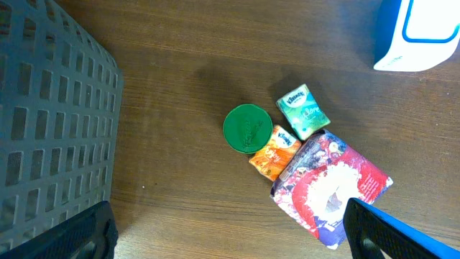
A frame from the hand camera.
Sliding the grey basket at 61,79 straight sideways out of the frame, which way is the shorter trip, left or right?
left

With the gripper at the image centre, which of its sides is less likely to bump the grey basket at 61,79, right or left?
right

